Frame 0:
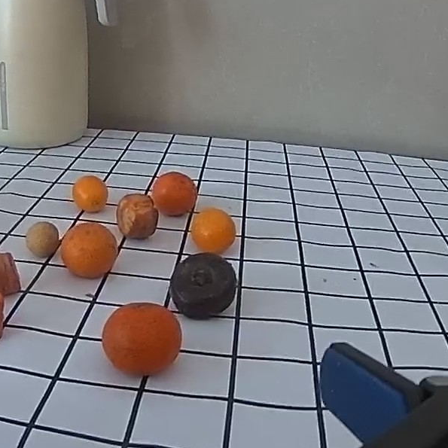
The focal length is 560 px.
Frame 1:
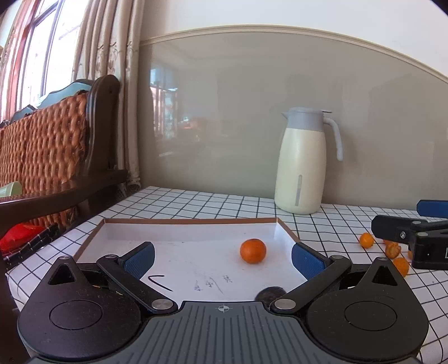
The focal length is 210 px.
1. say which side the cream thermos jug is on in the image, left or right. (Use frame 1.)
right
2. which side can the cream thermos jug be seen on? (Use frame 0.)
left
